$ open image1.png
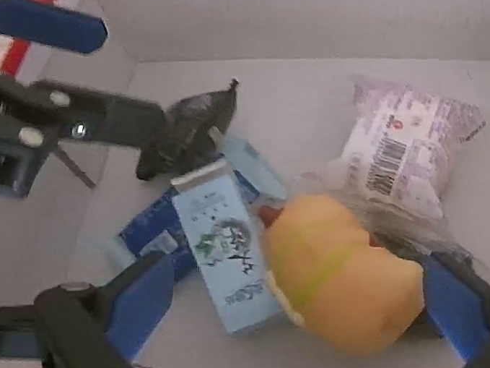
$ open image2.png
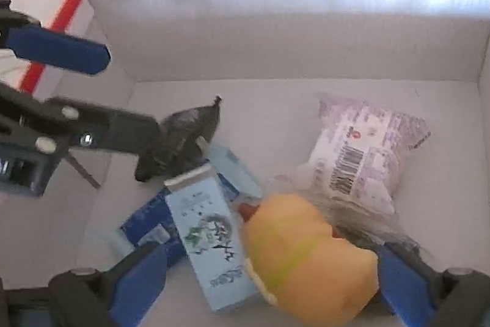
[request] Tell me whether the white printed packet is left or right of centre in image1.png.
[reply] right
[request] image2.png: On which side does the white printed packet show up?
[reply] right
